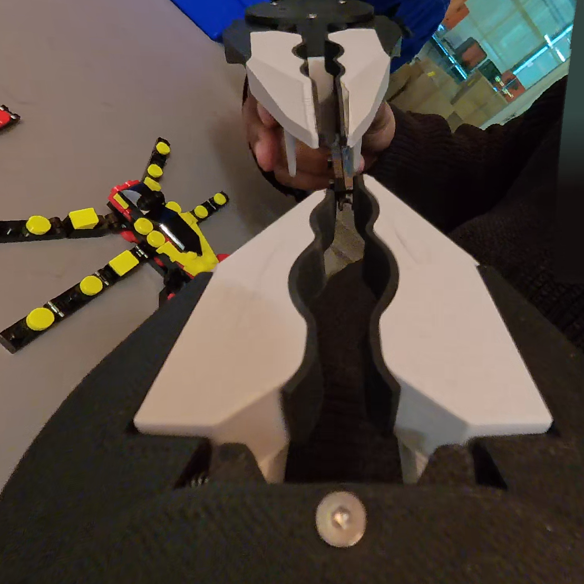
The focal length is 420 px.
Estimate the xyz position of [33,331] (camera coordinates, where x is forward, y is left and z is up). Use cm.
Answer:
(17.1, 9.0, -1.1)

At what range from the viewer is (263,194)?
33.3 centimetres

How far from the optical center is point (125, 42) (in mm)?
307

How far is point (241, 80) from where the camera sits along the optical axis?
41.3 cm

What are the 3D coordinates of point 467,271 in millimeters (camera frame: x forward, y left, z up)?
(91, -40, 5)

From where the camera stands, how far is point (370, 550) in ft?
0.17

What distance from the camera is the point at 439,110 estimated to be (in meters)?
4.21

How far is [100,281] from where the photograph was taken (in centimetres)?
19.7

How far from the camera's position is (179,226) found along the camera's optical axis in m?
0.22

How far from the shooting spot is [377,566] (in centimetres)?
5.1

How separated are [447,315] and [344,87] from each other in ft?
0.34

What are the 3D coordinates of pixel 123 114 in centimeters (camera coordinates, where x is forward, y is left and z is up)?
(26.8, 10.3, 11.4)

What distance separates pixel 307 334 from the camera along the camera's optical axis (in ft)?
0.27
